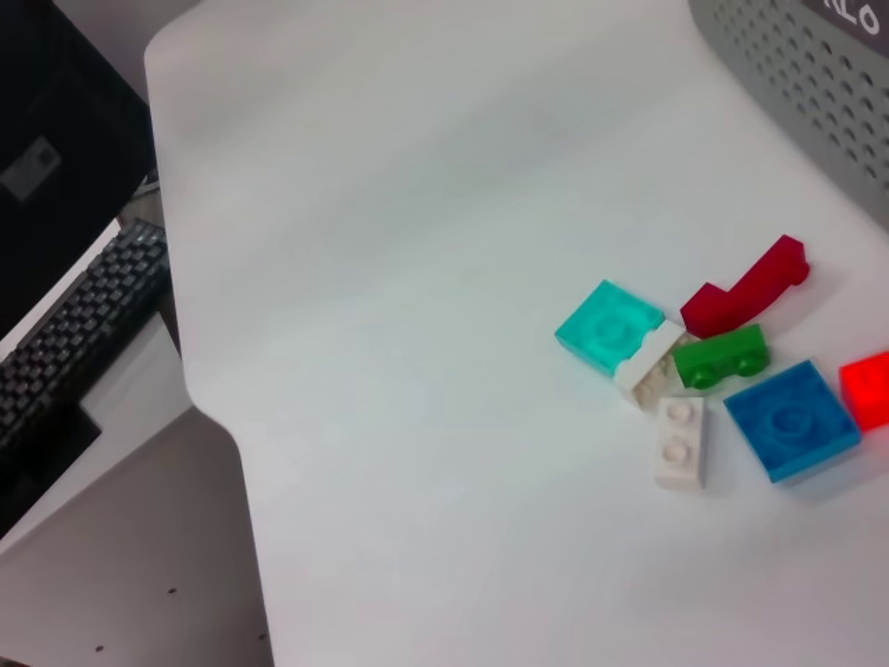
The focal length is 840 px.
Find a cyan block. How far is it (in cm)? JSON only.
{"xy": [610, 327], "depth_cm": 33.5}
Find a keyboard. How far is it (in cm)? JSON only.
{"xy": [70, 335], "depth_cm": 83.8}
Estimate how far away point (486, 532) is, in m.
0.32
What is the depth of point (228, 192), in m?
0.53
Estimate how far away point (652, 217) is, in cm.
37.2
